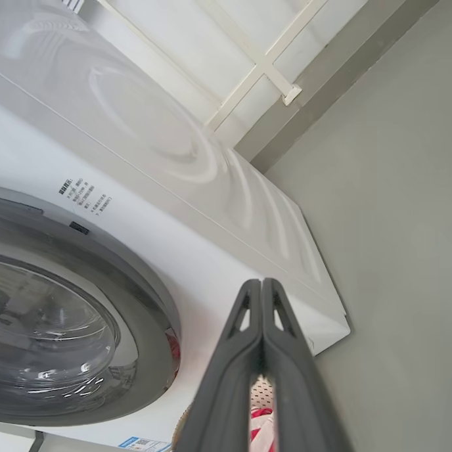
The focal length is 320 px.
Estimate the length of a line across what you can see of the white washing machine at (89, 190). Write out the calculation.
Physical span ≈ 81.7 cm
Edges: (89, 29), (89, 441)
Span in pixels = 441 − 29 = 412 px
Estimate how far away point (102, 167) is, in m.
0.347
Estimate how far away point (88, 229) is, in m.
0.372
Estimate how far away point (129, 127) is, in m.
0.448
